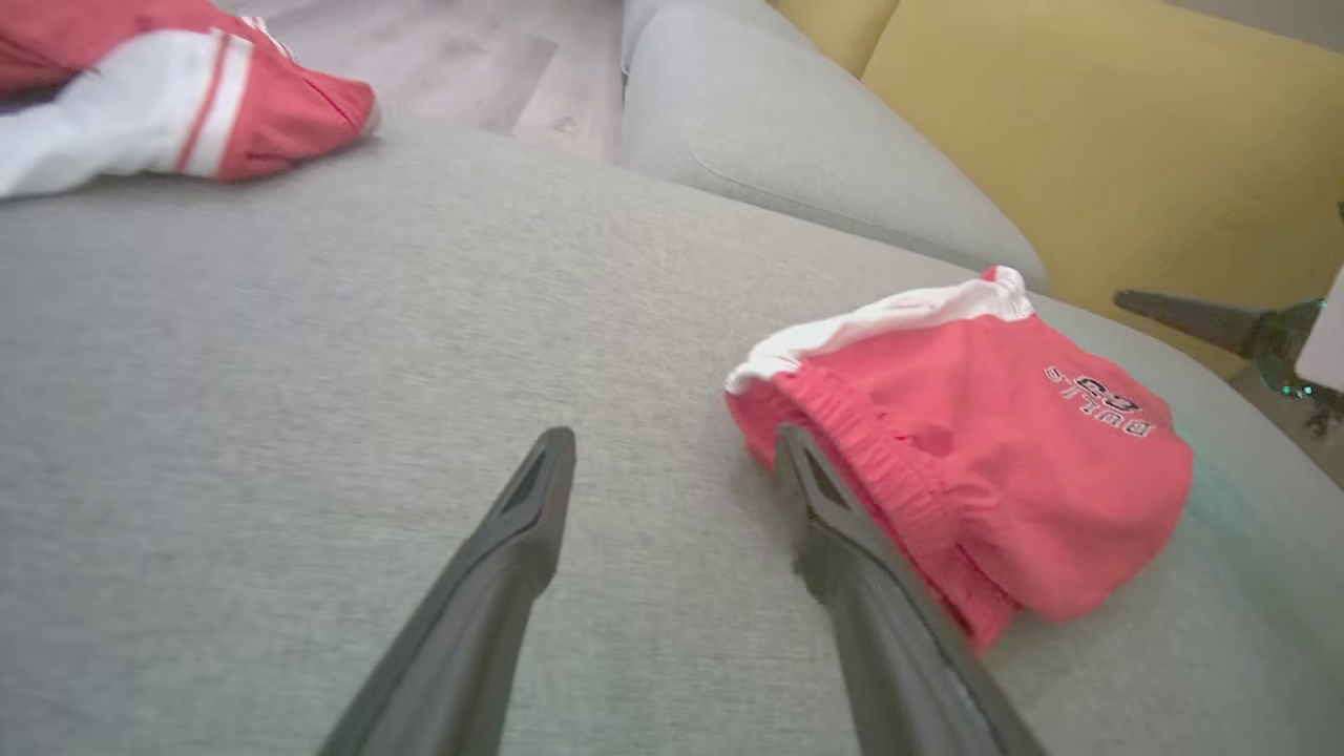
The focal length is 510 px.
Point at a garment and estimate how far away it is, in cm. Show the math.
Pixel: (1010, 455)
Edges: (834, 318), (1129, 579)
Size in pixels = √((1129 − 834)² + (579 − 318)²) = 394 px
True size ≈ 15.3 cm
Depth = focal length × true size ÷ size in pixels = 510 × 15.3 ÷ 394 = 19.8 cm
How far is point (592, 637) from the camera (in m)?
0.144
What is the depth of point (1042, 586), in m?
0.159
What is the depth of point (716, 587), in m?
0.163
